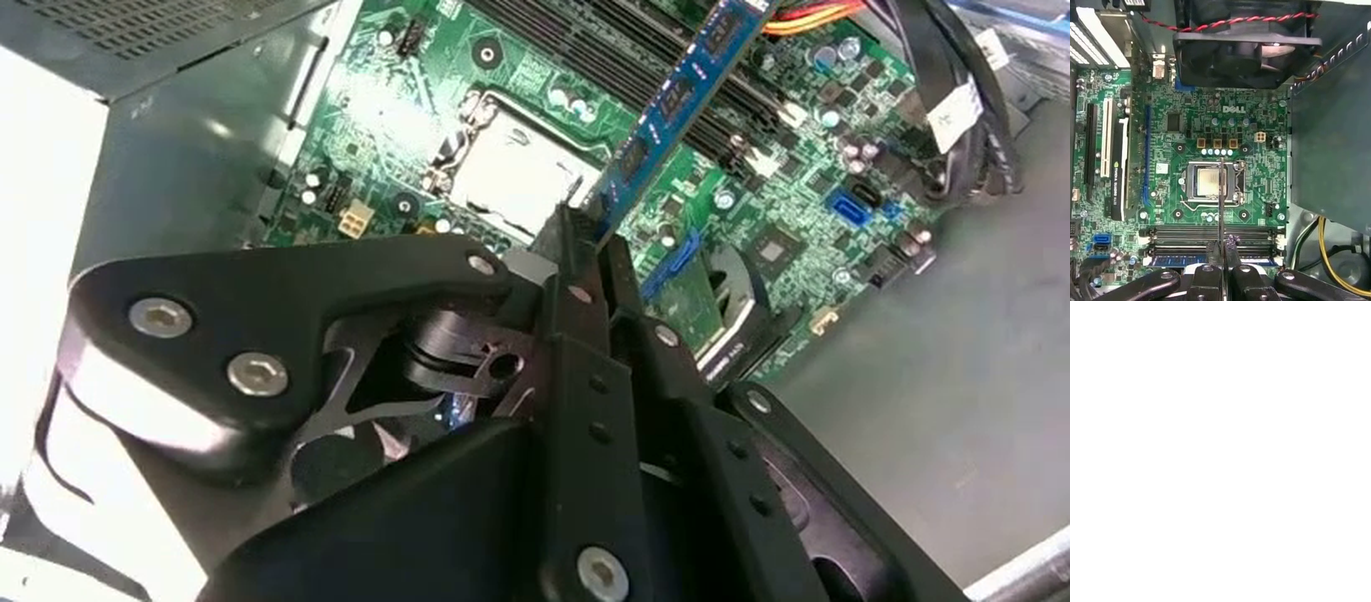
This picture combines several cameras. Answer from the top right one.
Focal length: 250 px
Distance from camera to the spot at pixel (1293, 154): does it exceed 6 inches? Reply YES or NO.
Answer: YES.
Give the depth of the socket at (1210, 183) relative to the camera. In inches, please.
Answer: 11.0 inches.
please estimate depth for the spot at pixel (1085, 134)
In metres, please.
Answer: 0.271 metres.
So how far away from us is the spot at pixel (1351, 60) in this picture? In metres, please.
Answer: 0.193 metres.
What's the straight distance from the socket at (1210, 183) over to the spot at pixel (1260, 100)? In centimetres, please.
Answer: 11.4 centimetres.
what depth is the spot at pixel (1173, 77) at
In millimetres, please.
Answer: 284 millimetres.
